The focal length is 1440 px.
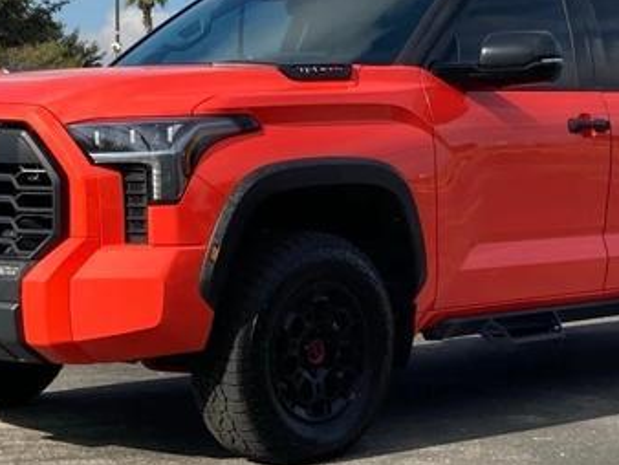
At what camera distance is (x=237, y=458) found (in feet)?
17.5

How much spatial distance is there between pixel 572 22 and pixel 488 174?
43.8 inches

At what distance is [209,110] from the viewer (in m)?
4.85

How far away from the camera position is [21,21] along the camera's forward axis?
5204 cm

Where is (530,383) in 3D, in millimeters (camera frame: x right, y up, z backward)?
(1083, -742, -7061)

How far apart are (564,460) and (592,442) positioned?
14.9 inches

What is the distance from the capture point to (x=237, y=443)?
16.8ft

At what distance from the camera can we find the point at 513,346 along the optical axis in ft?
27.4

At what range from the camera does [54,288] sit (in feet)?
15.5

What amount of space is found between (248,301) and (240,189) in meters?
0.40

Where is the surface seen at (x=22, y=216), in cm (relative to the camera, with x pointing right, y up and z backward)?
(-96, 5, -487)

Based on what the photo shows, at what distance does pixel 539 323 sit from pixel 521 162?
733 millimetres

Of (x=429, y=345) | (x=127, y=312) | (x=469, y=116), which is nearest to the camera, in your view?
(x=127, y=312)

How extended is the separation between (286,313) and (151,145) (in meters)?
0.82

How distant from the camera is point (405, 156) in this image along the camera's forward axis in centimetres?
542

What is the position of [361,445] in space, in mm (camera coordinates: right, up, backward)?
(201, -822, -5568)

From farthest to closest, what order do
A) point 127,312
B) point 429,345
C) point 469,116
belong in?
point 429,345 > point 469,116 > point 127,312

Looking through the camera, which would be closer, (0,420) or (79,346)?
(79,346)

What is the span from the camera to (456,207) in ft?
18.5

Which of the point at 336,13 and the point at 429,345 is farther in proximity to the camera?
the point at 429,345

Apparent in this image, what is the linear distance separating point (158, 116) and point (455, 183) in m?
1.36

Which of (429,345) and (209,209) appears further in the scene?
(429,345)

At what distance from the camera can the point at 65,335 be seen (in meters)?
4.75
